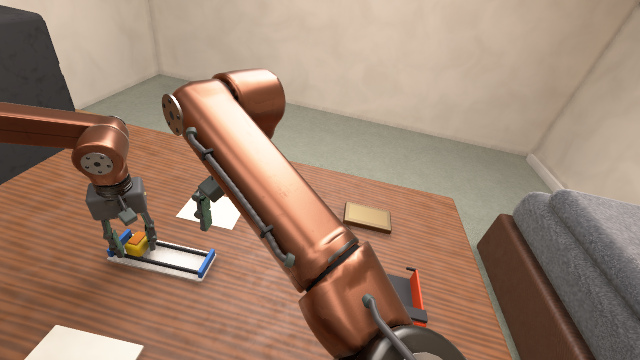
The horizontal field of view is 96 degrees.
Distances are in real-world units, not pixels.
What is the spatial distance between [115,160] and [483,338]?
0.898 m

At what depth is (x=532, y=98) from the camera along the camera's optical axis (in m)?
3.228

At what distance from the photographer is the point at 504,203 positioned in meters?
2.666

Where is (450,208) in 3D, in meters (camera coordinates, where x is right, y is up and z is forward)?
(0.505, -0.110, 1.122)

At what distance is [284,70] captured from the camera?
11.317ft

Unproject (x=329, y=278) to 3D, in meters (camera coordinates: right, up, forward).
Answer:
(0.008, -0.081, 0.238)

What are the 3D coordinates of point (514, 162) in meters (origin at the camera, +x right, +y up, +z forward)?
(2.294, 0.206, 3.416)

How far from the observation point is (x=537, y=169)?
3.296 metres

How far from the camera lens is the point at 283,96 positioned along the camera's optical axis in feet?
1.244

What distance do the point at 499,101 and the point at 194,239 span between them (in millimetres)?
3615

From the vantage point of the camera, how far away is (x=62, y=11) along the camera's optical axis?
2.340 m

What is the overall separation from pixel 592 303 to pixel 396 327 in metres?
1.508

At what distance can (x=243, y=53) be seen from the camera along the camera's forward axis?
3406 millimetres

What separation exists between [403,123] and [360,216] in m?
2.916

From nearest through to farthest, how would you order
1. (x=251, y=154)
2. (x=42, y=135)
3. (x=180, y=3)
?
(x=251, y=154), (x=42, y=135), (x=180, y=3)

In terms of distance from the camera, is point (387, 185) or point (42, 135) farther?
point (387, 185)

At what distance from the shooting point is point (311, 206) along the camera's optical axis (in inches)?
10.84

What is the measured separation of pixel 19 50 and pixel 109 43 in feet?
5.248

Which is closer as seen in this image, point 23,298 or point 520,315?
point 23,298

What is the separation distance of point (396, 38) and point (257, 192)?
3.319 meters

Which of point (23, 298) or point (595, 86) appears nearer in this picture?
point (23, 298)

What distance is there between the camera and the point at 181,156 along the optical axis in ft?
3.579

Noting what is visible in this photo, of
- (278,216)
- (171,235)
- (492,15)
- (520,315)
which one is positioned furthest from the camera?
(492,15)
